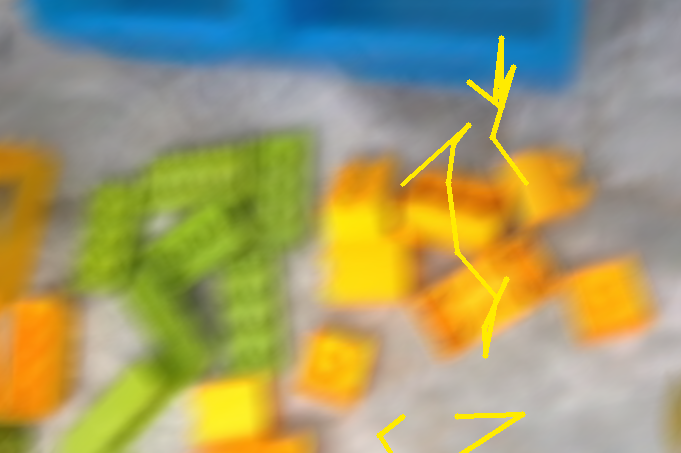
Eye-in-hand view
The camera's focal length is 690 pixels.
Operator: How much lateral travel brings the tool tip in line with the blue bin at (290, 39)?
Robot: left 18 millimetres
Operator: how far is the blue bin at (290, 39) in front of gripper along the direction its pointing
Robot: 271 millimetres
